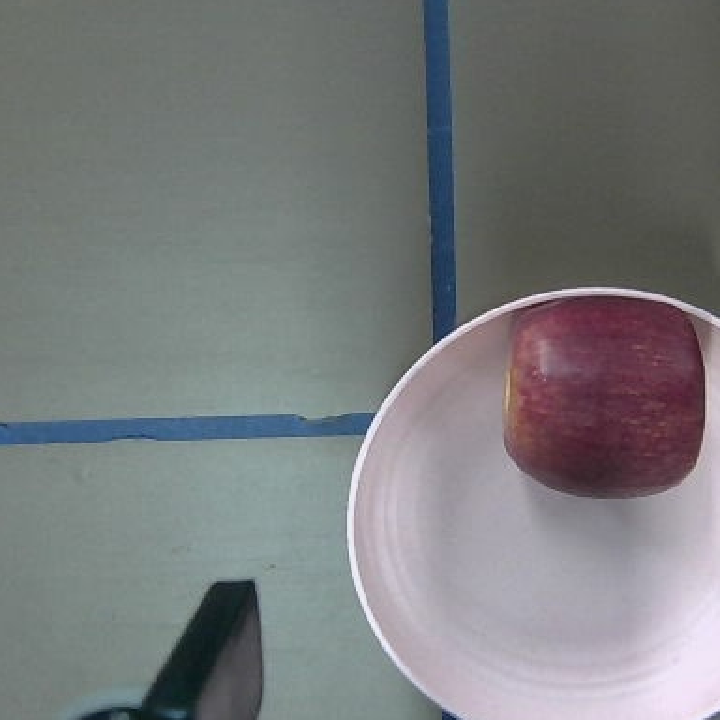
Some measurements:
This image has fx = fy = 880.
To line the gripper up with the apple, it needs to move 0.035 m right.
From the hand camera's perspective, the apple is offset from the gripper centerline by 0.018 m up.
Depth-wise, along the approach, the apple lies in front of the fingers by 0.140 m.
